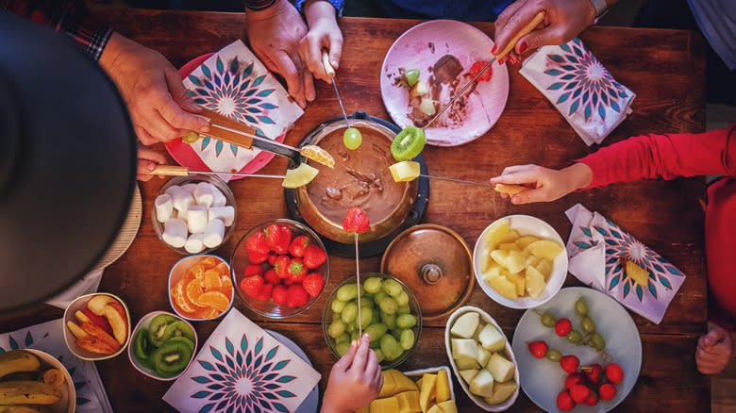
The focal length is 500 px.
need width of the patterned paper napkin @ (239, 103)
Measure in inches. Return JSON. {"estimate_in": 6.1}
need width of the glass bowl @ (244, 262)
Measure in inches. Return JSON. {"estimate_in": 5.6}
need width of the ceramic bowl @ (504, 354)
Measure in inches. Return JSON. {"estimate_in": 3.5}
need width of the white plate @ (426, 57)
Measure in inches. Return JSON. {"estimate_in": 7.9}
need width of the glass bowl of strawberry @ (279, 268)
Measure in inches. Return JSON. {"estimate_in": 5.6}
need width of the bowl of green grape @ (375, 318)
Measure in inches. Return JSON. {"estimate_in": 5.5}
